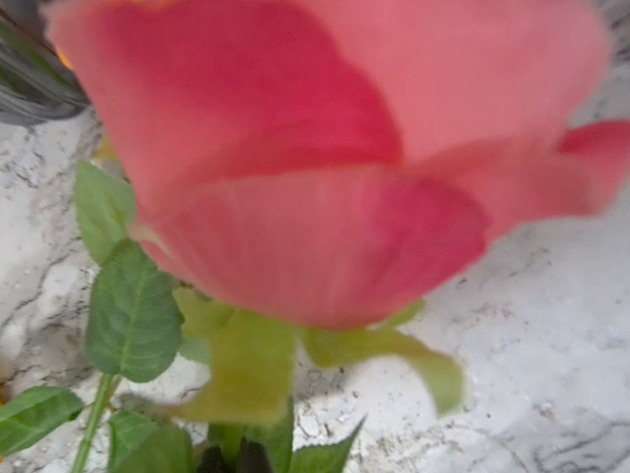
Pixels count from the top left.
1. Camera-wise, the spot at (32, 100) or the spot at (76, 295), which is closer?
The spot at (32, 100).
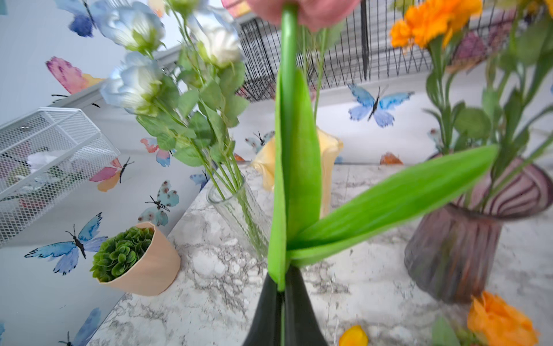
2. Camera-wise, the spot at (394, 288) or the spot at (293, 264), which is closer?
The spot at (293, 264).
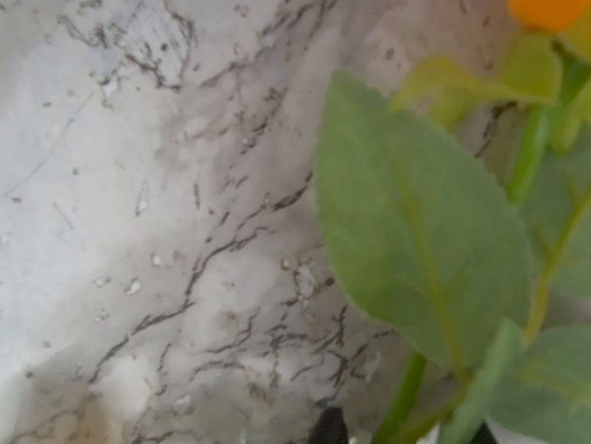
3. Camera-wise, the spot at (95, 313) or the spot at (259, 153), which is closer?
The spot at (259, 153).
